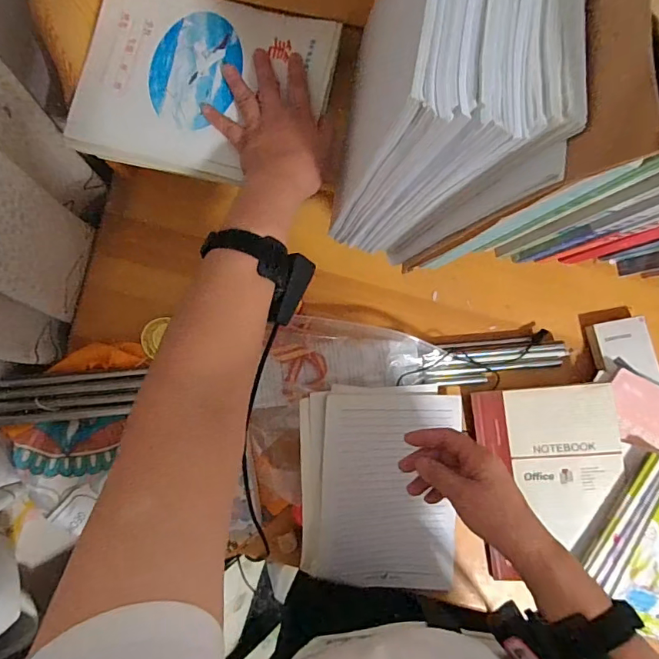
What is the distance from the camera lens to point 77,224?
58.5 centimetres

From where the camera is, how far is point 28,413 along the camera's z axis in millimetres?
583

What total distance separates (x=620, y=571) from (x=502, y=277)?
1.294 ft

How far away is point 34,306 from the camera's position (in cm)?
52.1

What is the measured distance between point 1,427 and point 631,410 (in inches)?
32.24

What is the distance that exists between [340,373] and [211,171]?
29.7cm

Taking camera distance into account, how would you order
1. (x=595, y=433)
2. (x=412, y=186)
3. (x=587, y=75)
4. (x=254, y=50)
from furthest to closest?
(x=595, y=433) → (x=254, y=50) → (x=412, y=186) → (x=587, y=75)

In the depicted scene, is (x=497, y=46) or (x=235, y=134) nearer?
(x=497, y=46)

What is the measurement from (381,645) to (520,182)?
1.002ft

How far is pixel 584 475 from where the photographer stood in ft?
2.02

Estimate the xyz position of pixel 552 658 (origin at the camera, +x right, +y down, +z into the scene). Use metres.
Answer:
(0.177, 0.263, 0.386)

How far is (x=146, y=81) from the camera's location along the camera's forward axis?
0.48m

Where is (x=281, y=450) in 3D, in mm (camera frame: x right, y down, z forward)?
(-64, 162, 614)

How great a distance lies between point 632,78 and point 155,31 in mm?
467

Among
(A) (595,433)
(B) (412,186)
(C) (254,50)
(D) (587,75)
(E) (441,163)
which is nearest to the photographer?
(D) (587,75)

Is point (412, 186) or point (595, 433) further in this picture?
point (595, 433)

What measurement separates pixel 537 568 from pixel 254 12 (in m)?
0.60

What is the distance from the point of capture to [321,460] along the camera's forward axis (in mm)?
580

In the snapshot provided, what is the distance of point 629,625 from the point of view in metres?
0.37

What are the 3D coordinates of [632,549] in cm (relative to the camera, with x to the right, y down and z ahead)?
(37.0, 27.0, 59.6)

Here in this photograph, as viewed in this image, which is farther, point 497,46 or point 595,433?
point 595,433

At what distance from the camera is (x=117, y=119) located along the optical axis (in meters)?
0.47

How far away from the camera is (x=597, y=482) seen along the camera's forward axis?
0.61m
